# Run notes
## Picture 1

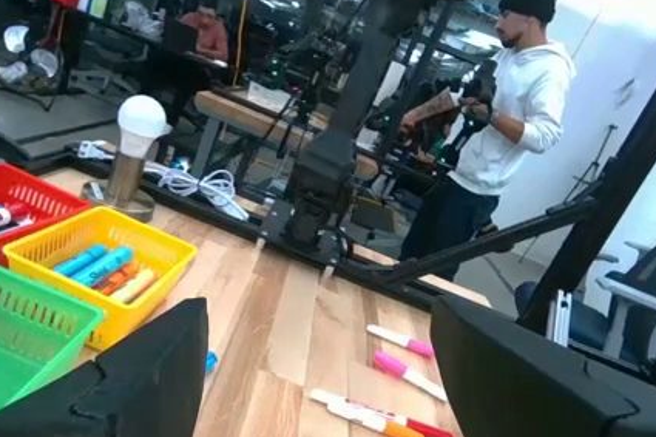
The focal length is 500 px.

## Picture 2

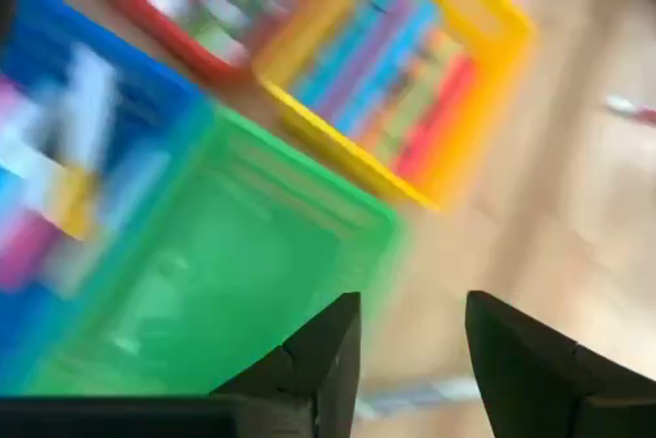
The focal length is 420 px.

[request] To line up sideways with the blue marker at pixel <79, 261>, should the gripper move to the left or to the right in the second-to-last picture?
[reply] left
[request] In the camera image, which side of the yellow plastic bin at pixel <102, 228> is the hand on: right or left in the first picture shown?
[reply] right
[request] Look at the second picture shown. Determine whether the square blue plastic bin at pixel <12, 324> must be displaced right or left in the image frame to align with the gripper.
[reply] right
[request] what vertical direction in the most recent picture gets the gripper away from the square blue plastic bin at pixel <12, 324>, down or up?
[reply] up
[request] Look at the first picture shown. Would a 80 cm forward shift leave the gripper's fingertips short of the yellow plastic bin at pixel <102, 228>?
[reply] no
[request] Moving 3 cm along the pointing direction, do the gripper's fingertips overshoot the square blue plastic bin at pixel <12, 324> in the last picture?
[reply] no
